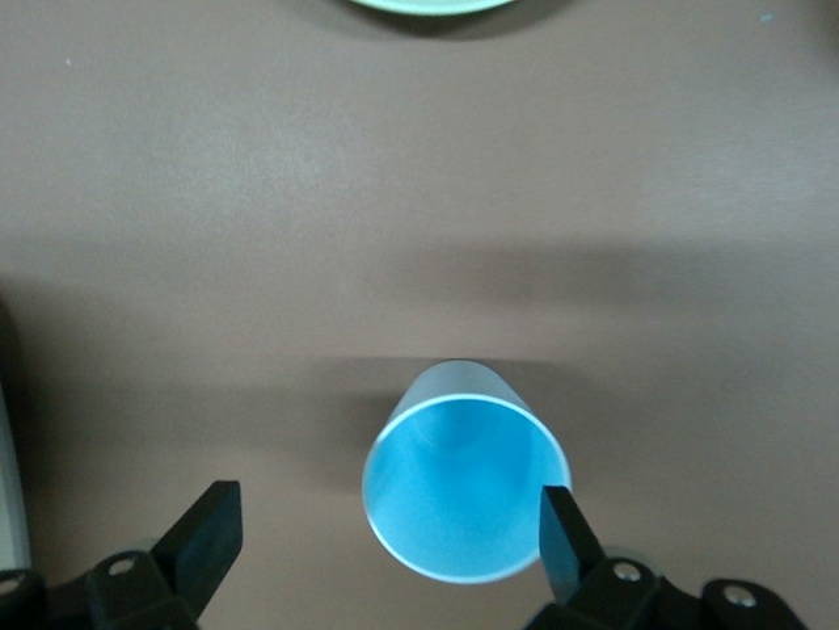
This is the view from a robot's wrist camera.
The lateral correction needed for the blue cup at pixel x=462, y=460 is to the right.
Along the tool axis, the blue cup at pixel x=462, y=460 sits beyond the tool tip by 3.9 inches.
